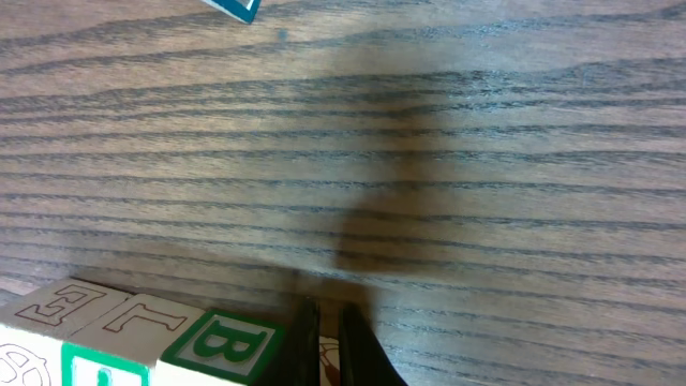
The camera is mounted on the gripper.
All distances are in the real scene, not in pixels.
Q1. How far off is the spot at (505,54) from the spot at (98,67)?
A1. It's about 128mm.

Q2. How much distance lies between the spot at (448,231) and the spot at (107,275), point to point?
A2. I'd say 125mm.

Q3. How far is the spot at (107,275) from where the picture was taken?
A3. I'd say 130mm.

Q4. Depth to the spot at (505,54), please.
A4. Roughly 94mm.

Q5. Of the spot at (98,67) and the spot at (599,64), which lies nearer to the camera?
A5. The spot at (599,64).

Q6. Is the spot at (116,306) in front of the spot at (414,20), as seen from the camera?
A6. no

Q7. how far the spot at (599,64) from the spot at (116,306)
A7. Around 166mm, point to point.

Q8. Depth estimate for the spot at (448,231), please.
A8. Its depth is about 105mm.

